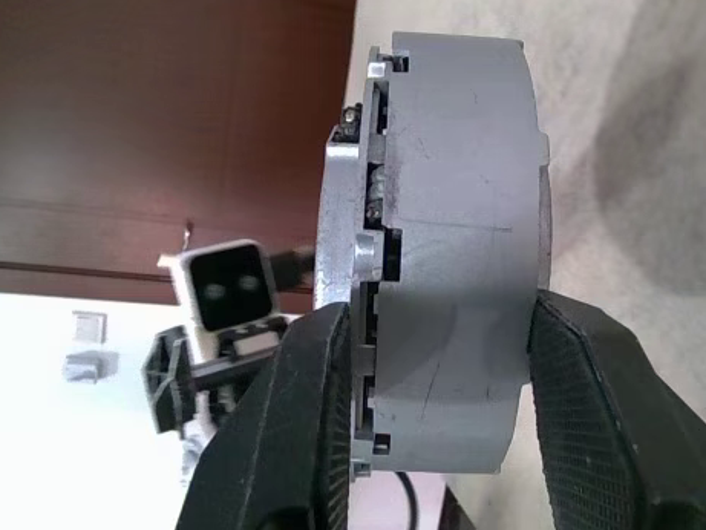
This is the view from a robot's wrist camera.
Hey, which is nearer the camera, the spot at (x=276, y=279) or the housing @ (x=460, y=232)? The housing @ (x=460, y=232)
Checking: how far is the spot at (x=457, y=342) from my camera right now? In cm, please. About 9.7 cm
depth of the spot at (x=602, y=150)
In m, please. About 0.210 m
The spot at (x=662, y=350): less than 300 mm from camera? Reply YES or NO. YES
